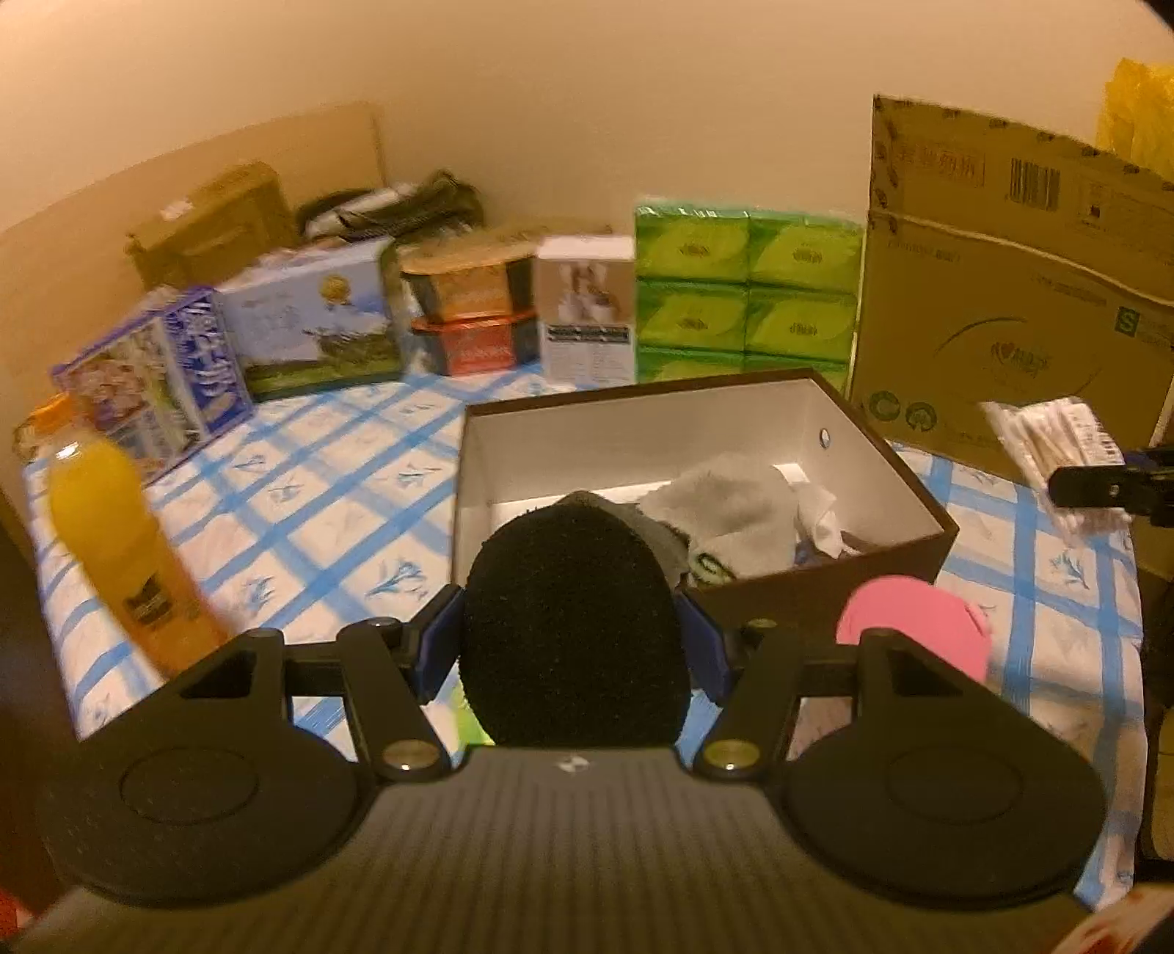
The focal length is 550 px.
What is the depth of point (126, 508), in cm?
29.3
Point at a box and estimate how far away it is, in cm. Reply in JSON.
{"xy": [1021, 253], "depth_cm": 37.4}
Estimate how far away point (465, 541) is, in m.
0.37
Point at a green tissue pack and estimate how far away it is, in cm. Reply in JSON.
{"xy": [674, 312], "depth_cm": 61.6}
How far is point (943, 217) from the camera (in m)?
0.41
